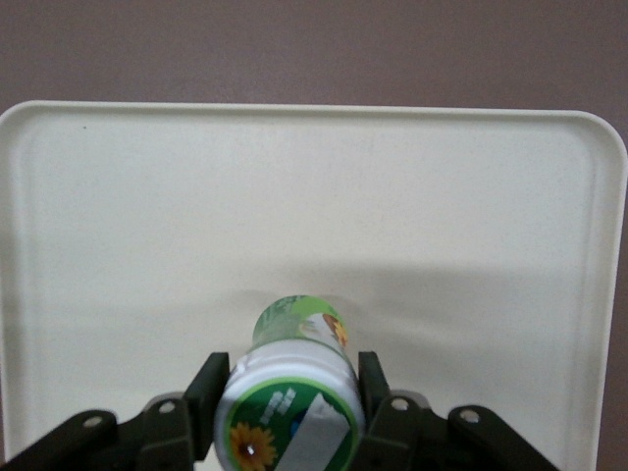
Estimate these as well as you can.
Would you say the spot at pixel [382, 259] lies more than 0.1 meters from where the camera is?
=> yes
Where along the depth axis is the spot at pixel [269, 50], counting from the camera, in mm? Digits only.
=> 233
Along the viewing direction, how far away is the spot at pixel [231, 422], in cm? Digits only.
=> 12.5
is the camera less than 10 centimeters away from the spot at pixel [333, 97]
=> no
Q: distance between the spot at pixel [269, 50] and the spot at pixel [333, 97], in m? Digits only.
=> 0.049
